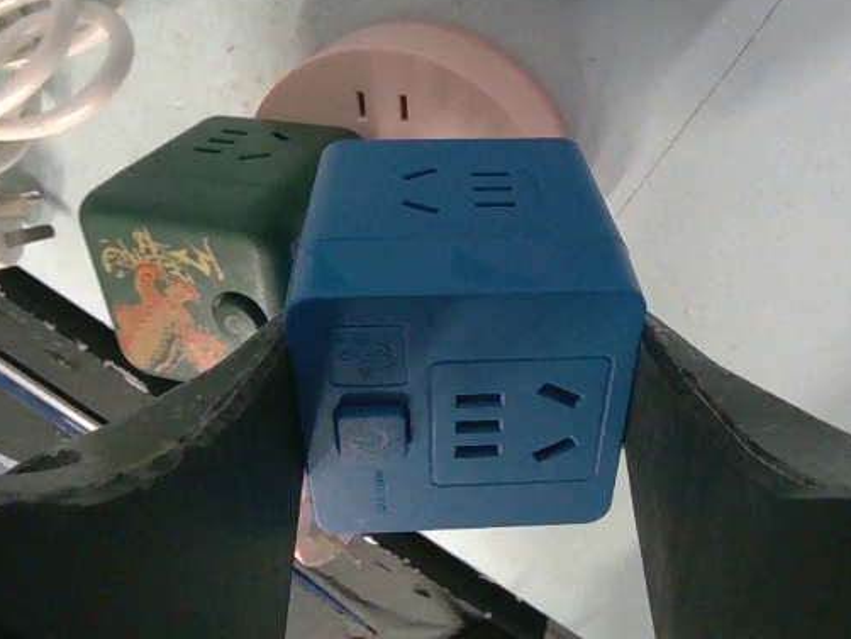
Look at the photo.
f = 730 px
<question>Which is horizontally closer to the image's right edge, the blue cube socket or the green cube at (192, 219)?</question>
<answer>The blue cube socket</answer>
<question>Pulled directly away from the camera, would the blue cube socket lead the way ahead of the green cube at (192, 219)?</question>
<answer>No</answer>
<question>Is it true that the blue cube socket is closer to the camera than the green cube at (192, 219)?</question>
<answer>Yes</answer>
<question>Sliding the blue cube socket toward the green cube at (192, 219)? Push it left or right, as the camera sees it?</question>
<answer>Left</answer>
